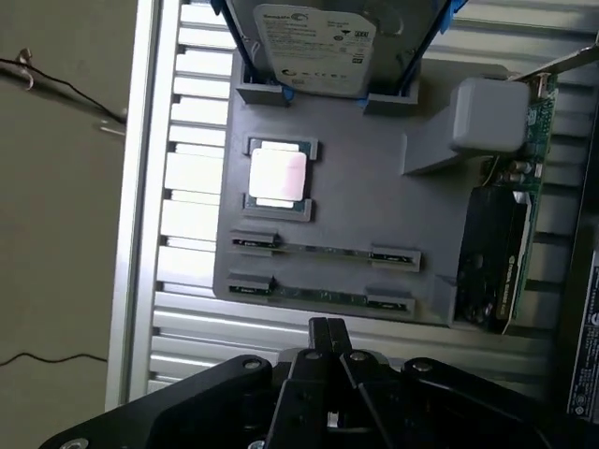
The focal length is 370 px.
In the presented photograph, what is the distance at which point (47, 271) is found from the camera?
1.228m

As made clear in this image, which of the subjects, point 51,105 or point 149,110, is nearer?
point 149,110

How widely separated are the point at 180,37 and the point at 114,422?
309 millimetres

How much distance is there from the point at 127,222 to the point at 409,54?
252 mm

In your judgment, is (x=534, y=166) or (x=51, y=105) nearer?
(x=534, y=166)

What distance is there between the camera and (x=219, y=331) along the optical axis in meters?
0.316

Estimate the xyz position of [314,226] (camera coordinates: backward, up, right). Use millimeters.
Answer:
(-299, 2, 12)

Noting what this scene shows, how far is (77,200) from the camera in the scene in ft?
3.935

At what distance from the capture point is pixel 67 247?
1214 mm

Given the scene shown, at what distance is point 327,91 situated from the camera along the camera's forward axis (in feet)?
0.903

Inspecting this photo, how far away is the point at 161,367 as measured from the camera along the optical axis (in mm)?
321

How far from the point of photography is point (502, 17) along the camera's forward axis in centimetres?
28.9

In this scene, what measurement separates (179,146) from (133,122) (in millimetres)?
43

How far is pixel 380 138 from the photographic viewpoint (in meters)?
0.292

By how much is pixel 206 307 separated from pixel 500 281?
0.737 ft

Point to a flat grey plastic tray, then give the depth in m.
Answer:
(373, 205), 0.295 m

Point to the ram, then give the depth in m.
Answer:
[318,291], 0.298 m

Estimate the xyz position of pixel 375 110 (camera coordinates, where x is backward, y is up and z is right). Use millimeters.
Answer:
(-278, 89, 58)

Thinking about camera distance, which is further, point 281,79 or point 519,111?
point 281,79

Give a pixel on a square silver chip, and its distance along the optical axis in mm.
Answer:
(278, 174), 283 mm
